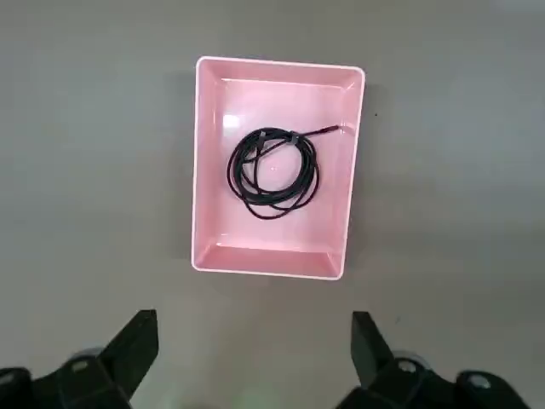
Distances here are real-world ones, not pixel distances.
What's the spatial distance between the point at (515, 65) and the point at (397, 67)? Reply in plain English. The vector from the point at (515, 65) to the point at (397, 67) has a length of 8in.
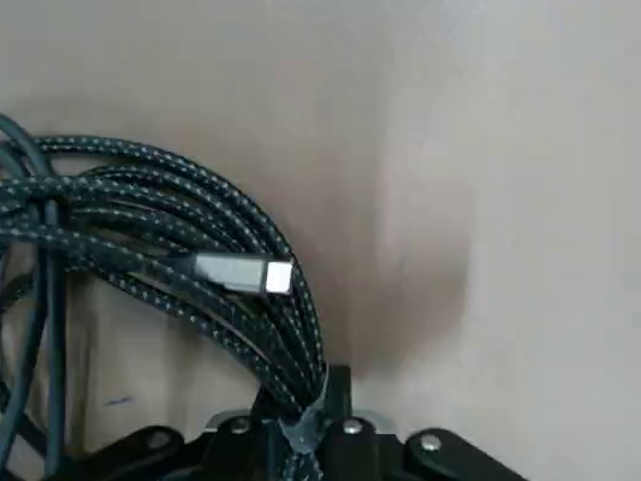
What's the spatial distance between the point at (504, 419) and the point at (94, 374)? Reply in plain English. The vector from the point at (504, 419) to the point at (94, 374) has a length of 5in.
